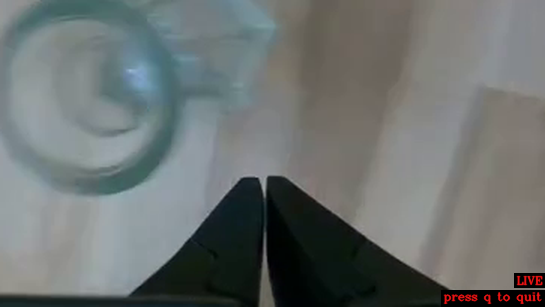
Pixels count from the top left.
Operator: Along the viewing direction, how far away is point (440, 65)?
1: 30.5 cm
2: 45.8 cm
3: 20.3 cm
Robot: 3
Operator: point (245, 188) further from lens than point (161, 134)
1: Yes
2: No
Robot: 2
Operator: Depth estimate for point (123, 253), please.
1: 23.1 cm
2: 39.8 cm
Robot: 1
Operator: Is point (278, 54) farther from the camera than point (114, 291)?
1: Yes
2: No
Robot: 2
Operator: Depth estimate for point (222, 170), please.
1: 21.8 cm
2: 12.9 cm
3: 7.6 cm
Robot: 1
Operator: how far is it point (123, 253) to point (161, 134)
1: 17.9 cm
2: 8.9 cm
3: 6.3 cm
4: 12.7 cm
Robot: 3
